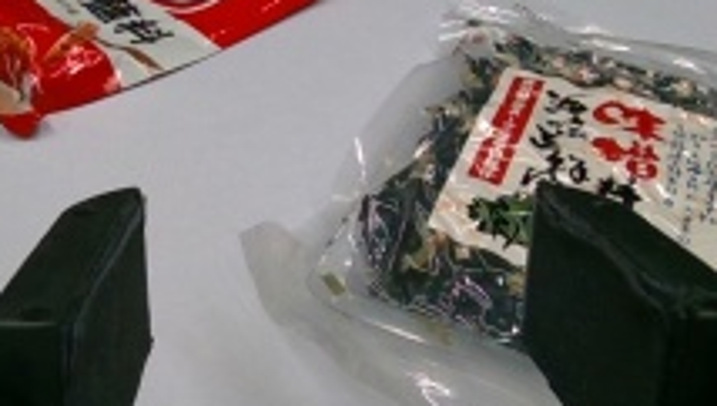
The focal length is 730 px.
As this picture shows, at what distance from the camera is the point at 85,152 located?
0.30m

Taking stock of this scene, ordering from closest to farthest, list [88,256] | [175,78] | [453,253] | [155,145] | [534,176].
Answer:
[88,256]
[453,253]
[534,176]
[155,145]
[175,78]

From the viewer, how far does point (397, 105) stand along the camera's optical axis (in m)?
0.32

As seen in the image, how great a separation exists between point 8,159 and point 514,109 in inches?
8.59

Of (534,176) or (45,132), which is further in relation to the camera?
(45,132)

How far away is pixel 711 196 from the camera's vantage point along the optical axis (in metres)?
0.29

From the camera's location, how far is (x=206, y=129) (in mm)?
323

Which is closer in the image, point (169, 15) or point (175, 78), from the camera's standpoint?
point (175, 78)

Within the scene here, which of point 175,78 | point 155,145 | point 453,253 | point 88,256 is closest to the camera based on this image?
point 88,256

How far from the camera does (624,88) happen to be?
339mm

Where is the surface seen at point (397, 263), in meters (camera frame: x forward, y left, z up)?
(0.256, -0.012, -0.021)

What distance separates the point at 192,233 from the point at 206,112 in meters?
0.07

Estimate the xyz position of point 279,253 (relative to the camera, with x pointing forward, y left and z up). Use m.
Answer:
(0.265, 0.029, -0.018)

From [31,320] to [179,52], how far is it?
31.4 centimetres

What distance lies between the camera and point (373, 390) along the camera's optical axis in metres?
0.24

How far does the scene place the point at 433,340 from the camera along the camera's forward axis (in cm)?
24.1

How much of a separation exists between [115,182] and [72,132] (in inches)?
1.59

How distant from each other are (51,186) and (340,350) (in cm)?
14.0

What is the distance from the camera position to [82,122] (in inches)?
12.55

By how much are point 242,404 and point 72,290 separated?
0.17 m

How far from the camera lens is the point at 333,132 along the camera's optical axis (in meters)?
0.33

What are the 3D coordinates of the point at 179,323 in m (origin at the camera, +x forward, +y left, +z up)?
(0.248, 0.062, -0.042)
